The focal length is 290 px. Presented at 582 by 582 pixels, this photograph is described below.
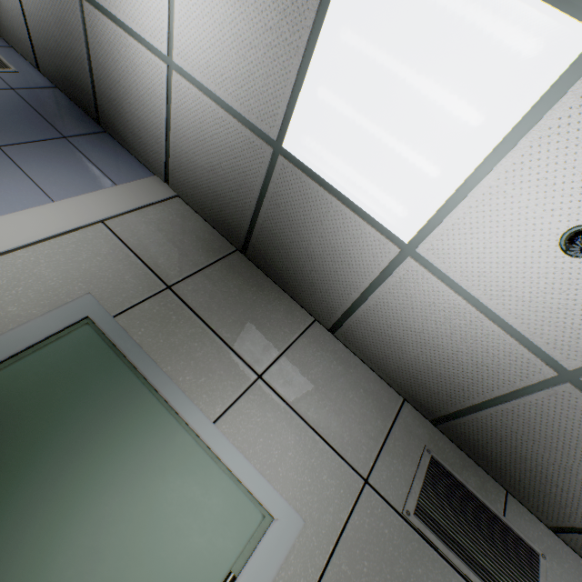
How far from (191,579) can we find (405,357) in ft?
5.42

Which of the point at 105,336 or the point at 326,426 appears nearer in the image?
the point at 105,336

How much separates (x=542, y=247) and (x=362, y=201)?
2.78 ft

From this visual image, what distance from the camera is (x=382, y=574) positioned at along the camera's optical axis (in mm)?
1553

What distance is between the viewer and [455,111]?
3.97ft

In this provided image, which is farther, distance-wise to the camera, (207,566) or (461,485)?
(461,485)

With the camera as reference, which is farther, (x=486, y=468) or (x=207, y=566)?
(x=486, y=468)

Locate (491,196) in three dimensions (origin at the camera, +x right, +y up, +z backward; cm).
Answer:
(88, 41, -128)

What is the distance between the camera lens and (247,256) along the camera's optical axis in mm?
2506

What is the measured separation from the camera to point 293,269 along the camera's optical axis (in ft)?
7.38

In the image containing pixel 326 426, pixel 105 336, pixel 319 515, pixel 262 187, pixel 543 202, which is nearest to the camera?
pixel 543 202

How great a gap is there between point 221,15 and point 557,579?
3952 millimetres

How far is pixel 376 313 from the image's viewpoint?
1978 mm

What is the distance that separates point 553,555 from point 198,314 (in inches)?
114

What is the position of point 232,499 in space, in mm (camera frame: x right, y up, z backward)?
(-304, -1081, -1507)

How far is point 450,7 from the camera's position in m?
1.07

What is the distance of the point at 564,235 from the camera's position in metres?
1.19

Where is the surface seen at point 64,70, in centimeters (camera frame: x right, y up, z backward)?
(-215, 209, -276)

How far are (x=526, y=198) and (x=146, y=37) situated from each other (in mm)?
2496

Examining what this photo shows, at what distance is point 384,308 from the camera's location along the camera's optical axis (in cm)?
192

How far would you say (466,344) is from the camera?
5.57 ft

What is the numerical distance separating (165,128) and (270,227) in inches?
47.0

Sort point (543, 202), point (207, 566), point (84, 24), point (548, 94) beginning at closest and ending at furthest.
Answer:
1. point (548, 94)
2. point (543, 202)
3. point (207, 566)
4. point (84, 24)
